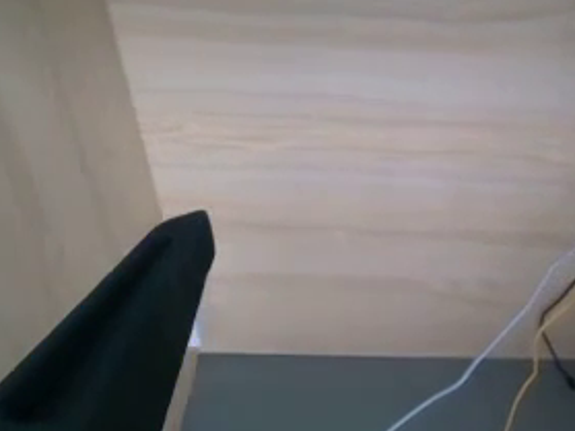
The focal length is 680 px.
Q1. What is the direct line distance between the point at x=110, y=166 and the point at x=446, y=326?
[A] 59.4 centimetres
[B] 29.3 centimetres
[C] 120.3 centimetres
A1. [A] 59.4 centimetres

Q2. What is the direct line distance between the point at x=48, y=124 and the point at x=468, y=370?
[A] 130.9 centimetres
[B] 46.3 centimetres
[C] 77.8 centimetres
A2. [C] 77.8 centimetres

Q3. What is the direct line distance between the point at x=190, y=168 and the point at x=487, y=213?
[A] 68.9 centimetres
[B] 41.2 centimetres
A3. [B] 41.2 centimetres

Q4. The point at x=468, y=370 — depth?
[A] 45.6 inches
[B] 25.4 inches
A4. [A] 45.6 inches

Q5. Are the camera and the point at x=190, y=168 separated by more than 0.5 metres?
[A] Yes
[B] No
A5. [A] Yes

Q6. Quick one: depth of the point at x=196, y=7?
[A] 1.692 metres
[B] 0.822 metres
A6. [B] 0.822 metres

